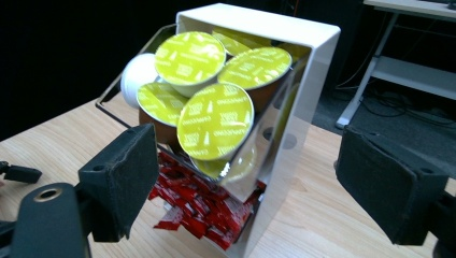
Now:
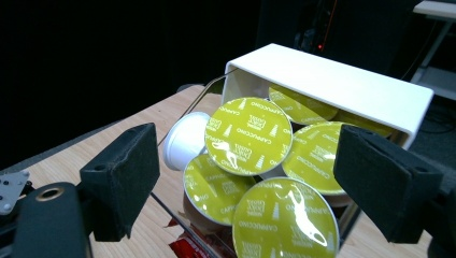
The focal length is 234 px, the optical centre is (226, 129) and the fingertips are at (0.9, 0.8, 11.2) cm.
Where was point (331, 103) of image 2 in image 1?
[258, 34]
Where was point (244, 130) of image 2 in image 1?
[186, 54]
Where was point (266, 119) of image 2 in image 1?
[204, 46]
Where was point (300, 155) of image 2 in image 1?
[231, 70]
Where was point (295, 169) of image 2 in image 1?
[226, 79]
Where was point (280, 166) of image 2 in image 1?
[215, 78]
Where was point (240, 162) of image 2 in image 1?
[182, 77]
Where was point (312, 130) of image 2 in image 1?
[243, 55]
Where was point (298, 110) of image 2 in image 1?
[235, 46]
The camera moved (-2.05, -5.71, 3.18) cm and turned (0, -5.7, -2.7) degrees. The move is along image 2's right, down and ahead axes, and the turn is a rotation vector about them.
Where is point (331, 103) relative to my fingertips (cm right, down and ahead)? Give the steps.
Match in image 1: (258, 34)
Lens distortion: small
With the camera's turn undone = (258, 34) rotated by (0, 5.7, 2.7) degrees = (287, 34)
Disparity in y = 34 - 103 = -69 px
Pixels from centre = 34 - 129 = -95 px
Depth = (focal length × move down - pixels from centre × move ahead) / disparity = (234 × (-5.71) - (-95) × 3.18) / (-69) = (-1336.14 - (-302.1)) / (-69) = -1034.04 / (-69) = 15.0 cm
Right of the camera = (x - centre x) × depth / focal length = (331 - 226) × 15.0 / 234 = 6.7 cm
Down from the camera = (y - centre y) × depth / focal length = (103 - 129) × 15.0 / 234 = -1.7 cm
From the fingertips = (right, down, depth) - fingertips = (6.7, -1.7, 15.0) - (0.9, 0.8, 11.2) = (5.8, -2.5, 3.8) cm
Is that point where the fingertips would close? no
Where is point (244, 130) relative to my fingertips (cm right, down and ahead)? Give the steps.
Match in image 1: (186, 54)
Lens distortion: small
With the camera's turn undone = (186, 54) rotated by (0, 5.7, 2.7) degrees = (213, 54)
Disparity in y = 54 - 130 = -76 px
Pixels from centre = 54 - 129 = -75 px
Depth = (focal length × move down - pixels from centre × move ahead) / disparity = (234 × (-5.71) - (-75) × 3.18) / (-76) = (-1336.14 - (-238.5)) / (-76) = -1097.64 / (-76) = 14.4 cm
Right of the camera = (x - centre x) × depth / focal length = (244 - 226) × 14.4 / 234 = 1.1 cm
Down from the camera = (y - centre y) × depth / focal length = (130 - 129) × 14.4 / 234 = 0.1 cm
From the fingertips = (right, down, depth) - fingertips = (1.1, 0.1, 14.4) - (0.9, 0.8, 11.2) = (0.2, -0.7, 3.2) cm
Is that point where the fingertips would close? no
